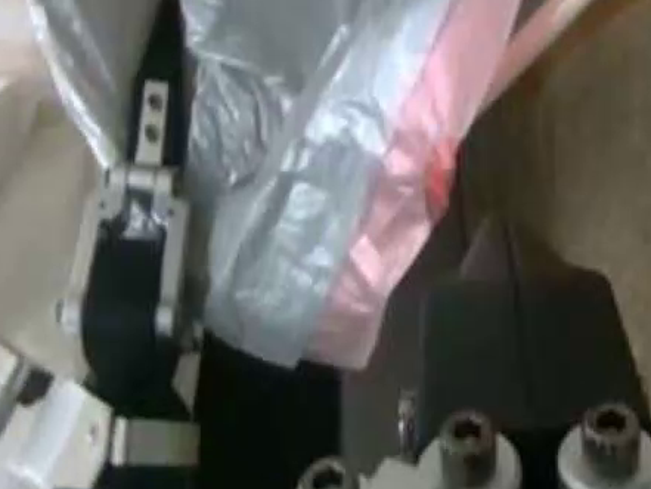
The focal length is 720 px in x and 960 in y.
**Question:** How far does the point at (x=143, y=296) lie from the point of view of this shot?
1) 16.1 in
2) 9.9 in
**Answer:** 2) 9.9 in

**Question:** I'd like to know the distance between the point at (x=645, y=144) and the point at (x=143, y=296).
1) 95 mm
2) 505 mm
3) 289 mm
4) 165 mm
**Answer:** 2) 505 mm

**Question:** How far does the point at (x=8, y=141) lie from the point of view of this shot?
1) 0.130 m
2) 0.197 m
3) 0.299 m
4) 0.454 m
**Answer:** 4) 0.454 m

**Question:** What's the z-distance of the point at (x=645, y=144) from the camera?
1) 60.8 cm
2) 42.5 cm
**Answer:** 1) 60.8 cm

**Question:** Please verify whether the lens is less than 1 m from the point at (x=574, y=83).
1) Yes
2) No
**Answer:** 1) Yes

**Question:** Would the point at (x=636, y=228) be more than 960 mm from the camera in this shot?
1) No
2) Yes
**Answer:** 1) No

